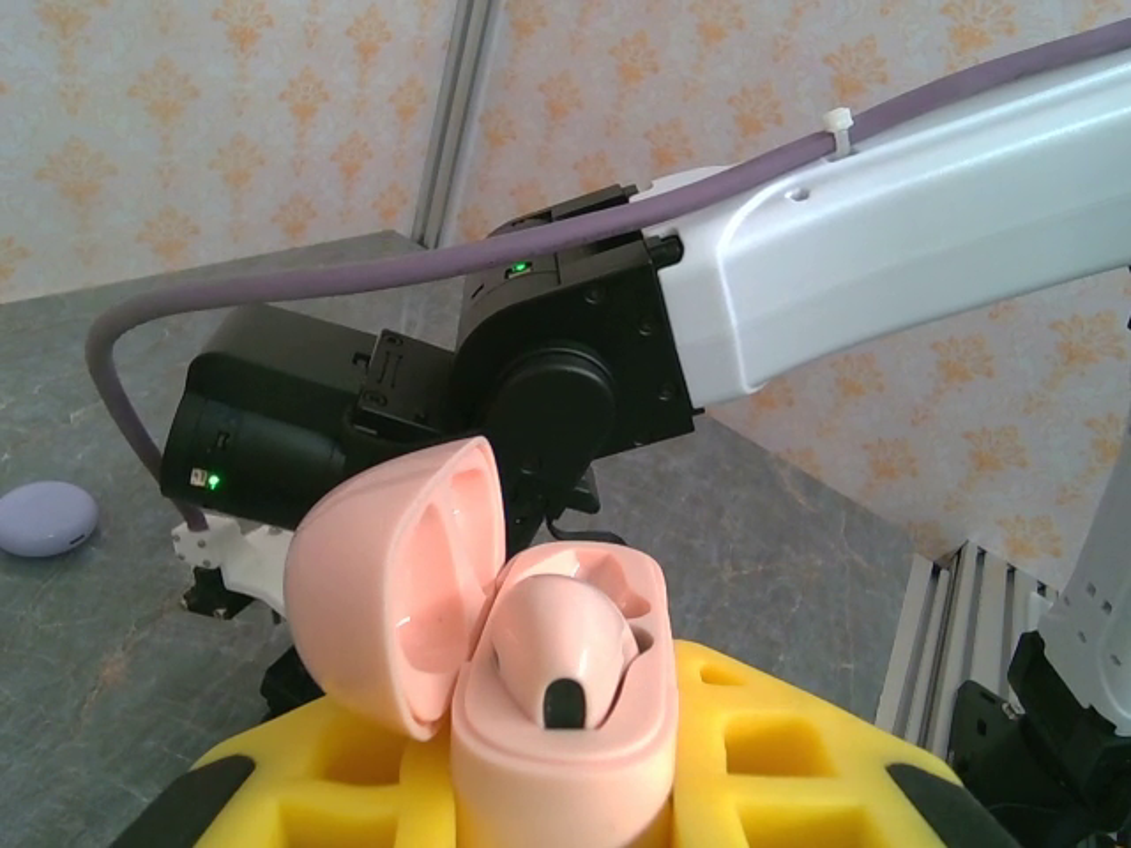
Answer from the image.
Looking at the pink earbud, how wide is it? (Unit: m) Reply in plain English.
The span of the pink earbud from edge to edge is 0.013 m.

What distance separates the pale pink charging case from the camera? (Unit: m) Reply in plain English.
The pale pink charging case lies at roughly 0.058 m from the camera.

